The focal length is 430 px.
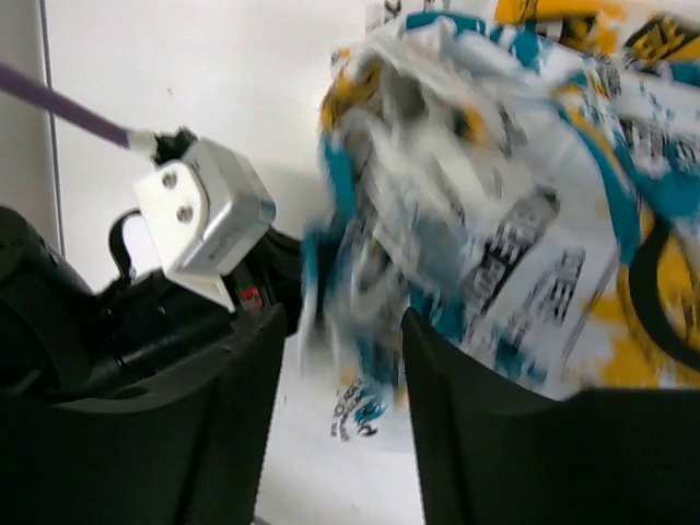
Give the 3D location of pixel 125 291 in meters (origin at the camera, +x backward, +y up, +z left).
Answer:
(-0.219, -0.016, 0.120)

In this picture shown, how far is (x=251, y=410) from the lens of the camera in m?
0.104

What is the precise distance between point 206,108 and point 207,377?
0.311 metres

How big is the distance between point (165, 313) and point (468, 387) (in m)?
0.184

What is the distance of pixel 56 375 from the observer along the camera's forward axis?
19.2 centimetres

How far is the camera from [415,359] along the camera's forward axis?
11.5 centimetres

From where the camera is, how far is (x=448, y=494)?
73 mm

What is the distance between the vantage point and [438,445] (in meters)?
0.083

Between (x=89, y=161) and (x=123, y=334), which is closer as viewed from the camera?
(x=123, y=334)

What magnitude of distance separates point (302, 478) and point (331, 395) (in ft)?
0.358

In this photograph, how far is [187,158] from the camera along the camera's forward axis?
163mm

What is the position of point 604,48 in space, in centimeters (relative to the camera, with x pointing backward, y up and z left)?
(-22.2, 11.0, -12.8)

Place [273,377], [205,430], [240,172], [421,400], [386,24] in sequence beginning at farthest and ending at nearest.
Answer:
[386,24] → [240,172] → [273,377] → [421,400] → [205,430]

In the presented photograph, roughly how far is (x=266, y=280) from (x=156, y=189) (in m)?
0.079

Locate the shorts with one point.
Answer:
(525, 219)

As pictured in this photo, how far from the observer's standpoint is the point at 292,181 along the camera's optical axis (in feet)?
1.074

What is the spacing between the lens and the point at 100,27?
367 millimetres

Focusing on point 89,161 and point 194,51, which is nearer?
point 194,51
